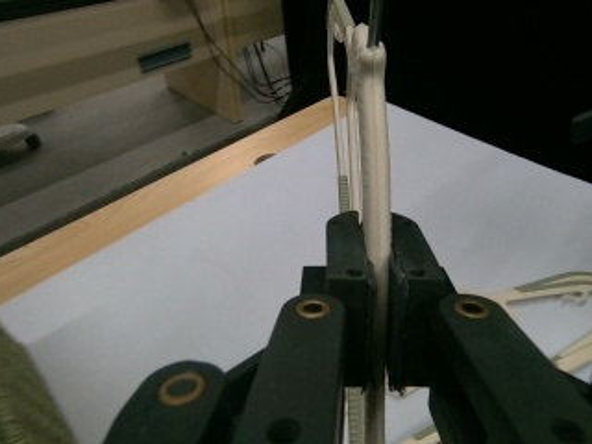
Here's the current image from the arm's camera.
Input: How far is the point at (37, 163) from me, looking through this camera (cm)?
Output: Around 167.3 centimetres.
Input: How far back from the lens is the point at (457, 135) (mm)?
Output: Around 621 millimetres.
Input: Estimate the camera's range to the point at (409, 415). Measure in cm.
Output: Around 31.8 centimetres.
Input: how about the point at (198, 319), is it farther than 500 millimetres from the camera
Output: No.
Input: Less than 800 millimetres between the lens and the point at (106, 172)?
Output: No.
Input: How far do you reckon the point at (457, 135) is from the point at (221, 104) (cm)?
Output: Around 144.7 centimetres.
